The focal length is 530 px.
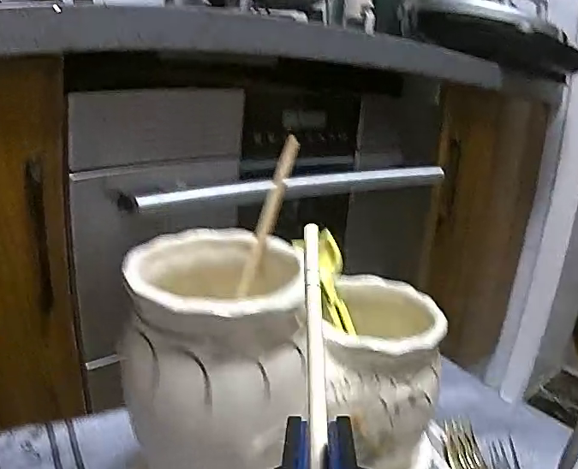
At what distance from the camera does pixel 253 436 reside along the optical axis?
0.208 metres

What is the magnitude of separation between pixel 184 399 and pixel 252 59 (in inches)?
19.10

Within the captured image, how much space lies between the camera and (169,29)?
46.4cm

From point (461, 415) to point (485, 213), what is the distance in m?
0.712

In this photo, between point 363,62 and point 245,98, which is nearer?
point 245,98

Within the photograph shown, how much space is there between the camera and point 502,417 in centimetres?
37.6

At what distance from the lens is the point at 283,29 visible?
54.8 centimetres

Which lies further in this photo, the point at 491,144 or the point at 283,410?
the point at 491,144

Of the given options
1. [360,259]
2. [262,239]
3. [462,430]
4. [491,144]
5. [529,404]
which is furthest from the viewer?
[529,404]

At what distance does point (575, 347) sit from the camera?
1509 mm

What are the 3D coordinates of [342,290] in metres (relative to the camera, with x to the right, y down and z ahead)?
(0.031, 0.032, 0.304)

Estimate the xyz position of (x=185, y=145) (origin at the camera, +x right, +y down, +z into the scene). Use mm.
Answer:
(-109, -96, 548)

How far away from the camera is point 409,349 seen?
0.804 feet

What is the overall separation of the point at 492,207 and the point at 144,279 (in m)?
0.931

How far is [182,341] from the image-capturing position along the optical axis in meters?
0.201

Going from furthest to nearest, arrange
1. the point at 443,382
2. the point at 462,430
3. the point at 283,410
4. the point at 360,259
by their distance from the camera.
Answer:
the point at 360,259 → the point at 443,382 → the point at 462,430 → the point at 283,410

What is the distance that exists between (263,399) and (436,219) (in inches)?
29.30

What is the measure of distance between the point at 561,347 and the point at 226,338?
139.9 centimetres

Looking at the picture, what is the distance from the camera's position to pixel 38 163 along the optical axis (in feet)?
1.435

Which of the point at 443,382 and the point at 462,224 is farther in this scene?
the point at 462,224

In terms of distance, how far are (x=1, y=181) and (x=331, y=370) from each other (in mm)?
353

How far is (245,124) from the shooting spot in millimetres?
590

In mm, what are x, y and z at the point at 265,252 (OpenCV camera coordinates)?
(-11, 8, 258)
